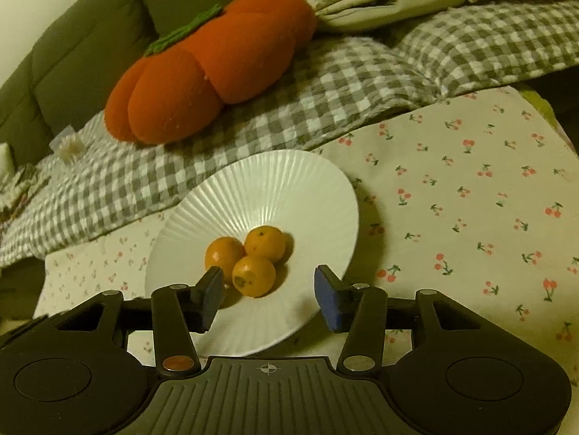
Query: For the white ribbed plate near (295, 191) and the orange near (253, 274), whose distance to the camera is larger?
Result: I think the white ribbed plate.
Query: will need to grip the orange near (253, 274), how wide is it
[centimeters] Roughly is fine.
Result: Around 3 cm, I'd say.
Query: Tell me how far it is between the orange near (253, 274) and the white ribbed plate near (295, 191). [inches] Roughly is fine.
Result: Roughly 4 in.
